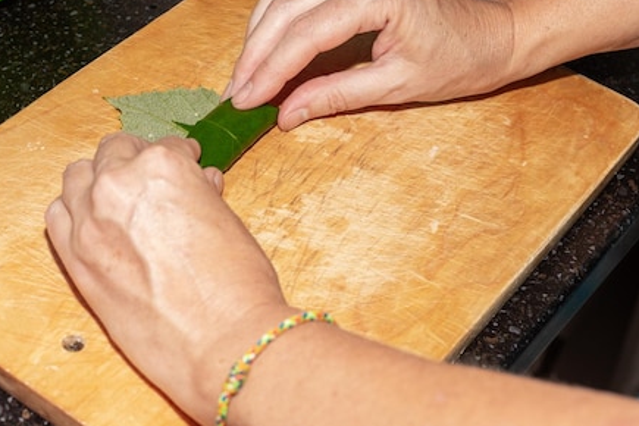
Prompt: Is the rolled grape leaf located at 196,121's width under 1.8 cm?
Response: no

